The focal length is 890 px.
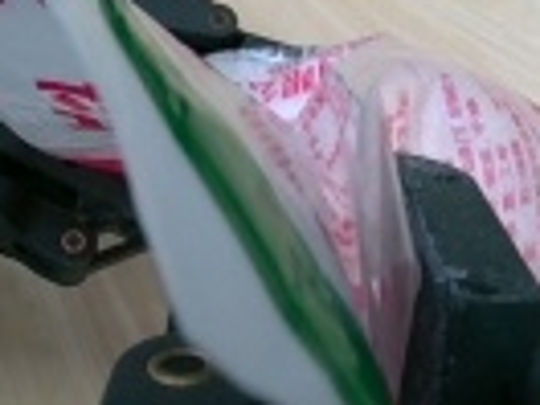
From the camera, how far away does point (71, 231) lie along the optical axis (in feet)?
0.66

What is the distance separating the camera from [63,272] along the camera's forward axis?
0.20 m

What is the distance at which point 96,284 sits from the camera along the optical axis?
0.30 m

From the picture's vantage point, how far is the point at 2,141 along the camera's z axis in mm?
189

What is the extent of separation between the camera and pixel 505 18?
0.31m

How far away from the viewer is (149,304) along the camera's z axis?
0.29 meters

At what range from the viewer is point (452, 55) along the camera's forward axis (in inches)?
12.25
